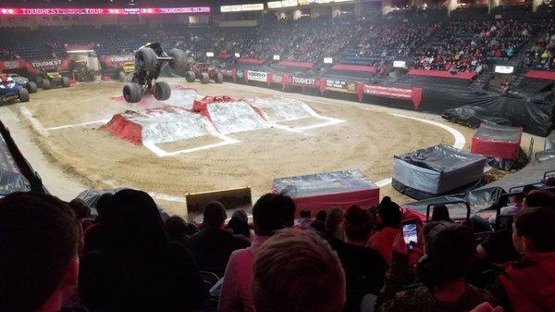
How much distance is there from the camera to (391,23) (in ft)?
126

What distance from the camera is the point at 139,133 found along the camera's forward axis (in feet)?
58.3

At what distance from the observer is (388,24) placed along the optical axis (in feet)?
126

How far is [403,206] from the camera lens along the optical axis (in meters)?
9.73

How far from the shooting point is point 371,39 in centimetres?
3788

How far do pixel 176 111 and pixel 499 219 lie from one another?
1765cm

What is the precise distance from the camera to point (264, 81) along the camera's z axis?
3569 cm

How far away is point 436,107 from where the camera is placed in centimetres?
2309

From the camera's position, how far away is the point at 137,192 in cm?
259

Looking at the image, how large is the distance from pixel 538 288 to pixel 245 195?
29.7 feet

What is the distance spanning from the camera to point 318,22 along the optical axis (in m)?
46.2

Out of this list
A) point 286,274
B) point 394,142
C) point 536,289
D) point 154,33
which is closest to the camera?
point 286,274

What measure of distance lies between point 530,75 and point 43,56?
4473 cm

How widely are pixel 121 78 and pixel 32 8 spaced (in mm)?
14641

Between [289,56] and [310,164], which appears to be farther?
[289,56]

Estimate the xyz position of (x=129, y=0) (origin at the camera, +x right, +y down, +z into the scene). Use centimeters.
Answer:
(-2008, -2102, 5400)

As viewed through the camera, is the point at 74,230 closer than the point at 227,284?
Yes

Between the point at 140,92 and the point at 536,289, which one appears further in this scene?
the point at 140,92

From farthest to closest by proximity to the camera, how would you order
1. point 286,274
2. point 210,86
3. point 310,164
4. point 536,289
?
point 210,86 → point 310,164 → point 536,289 → point 286,274

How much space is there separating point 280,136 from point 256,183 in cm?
589

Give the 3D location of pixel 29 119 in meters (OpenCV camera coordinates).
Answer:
(-13.83, -2.01, 22.23)

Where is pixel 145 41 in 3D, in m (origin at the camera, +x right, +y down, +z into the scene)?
(-17.73, -15.43, 53.72)

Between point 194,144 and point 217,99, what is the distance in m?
4.26
